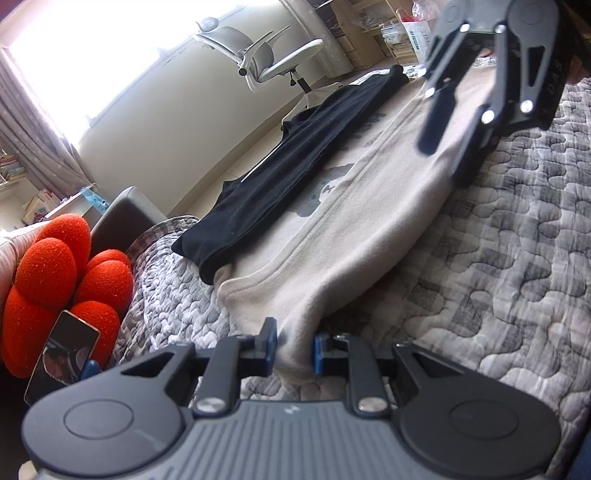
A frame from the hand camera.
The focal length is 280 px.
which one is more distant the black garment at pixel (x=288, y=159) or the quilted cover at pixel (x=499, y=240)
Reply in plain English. The black garment sits farther back.
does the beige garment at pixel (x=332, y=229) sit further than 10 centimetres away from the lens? yes
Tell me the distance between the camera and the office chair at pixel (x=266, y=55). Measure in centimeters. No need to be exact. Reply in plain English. Close to 151 centimetres.
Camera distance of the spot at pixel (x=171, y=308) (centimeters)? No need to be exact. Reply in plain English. Roughly 30 centimetres from the viewpoint.
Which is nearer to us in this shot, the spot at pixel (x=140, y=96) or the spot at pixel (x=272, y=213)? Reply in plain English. The closer one is the spot at pixel (x=272, y=213).
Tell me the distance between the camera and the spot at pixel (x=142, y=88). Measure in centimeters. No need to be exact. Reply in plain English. It's about 155 centimetres away.
